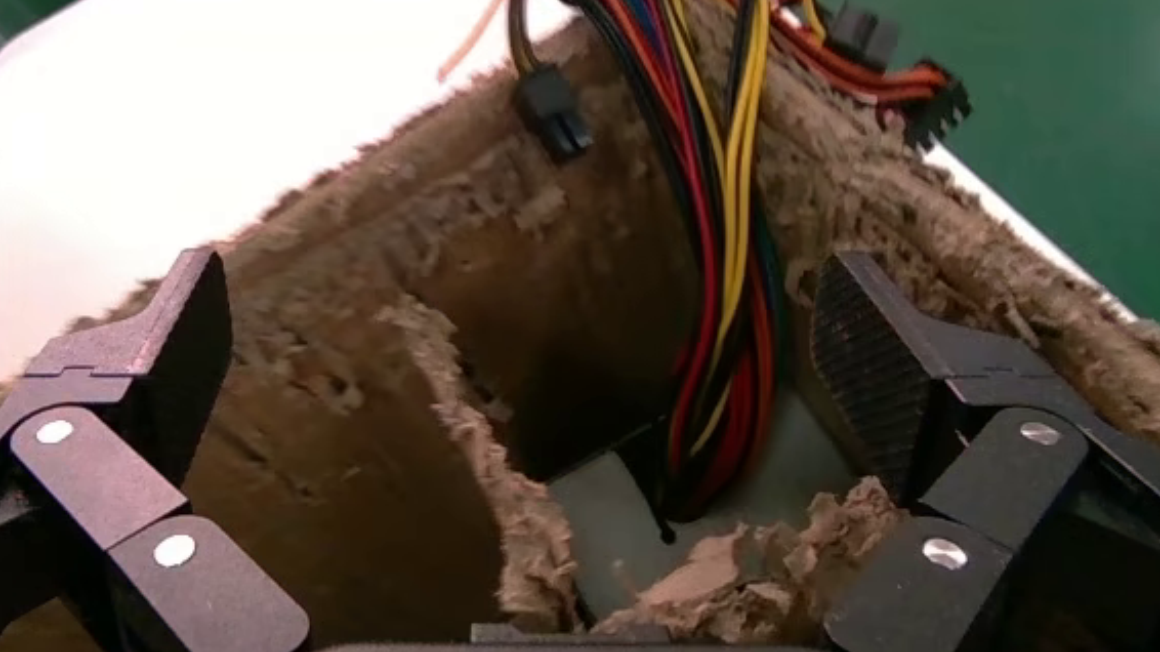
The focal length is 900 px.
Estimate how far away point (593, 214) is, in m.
0.226
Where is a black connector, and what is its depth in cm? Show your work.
Pixel: (554, 119)
Endpoints: (531, 71), (573, 156)
Apparent size = sqrt((573 - 531)^2 + (156 - 71)^2) = 95 px
Physical size: about 2.0 cm
Distance = focal length * physical size / apparent size = 900 * 2.0 / 95 = 18.9 cm
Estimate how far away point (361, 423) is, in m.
0.239
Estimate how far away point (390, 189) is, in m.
0.203
